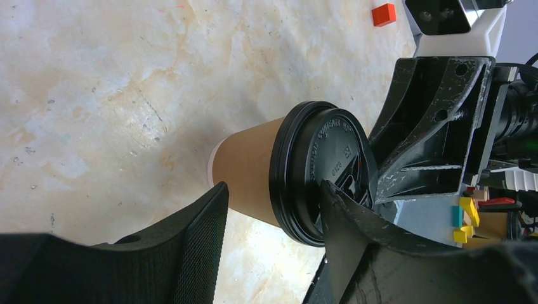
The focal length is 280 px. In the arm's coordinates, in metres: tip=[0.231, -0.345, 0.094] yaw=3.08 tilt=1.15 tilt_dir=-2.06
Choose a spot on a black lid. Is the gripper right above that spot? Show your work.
Black lid: at (321, 151)
Going straight down, the gripper lands at: (273, 187)
Gap right in the picture ≈ 0.020 m
Gap up in the picture ≈ 0.019 m
Picture right, in the arm's axes = (cos(yaw), sin(yaw)) = (cos(3.08), sin(3.08)) = (-0.998, 0.062)
Picture up, in the arm's axes = (-sin(yaw), cos(yaw)) = (-0.062, -0.998)
Move = gap right × picture right + gap up × picture up = 0.020 × (-0.998, 0.062) + 0.019 × (-0.062, -0.998) = (-0.021, -0.018) m
New position = tip + move = (0.231, -0.345) + (-0.021, -0.018) = (0.210, -0.363) m
Length of the move = √((-0.021)² + (-0.018)²) = 0.028 m
Lined up (within 0.02 m)? 0.028 ≥ 0.02, so no
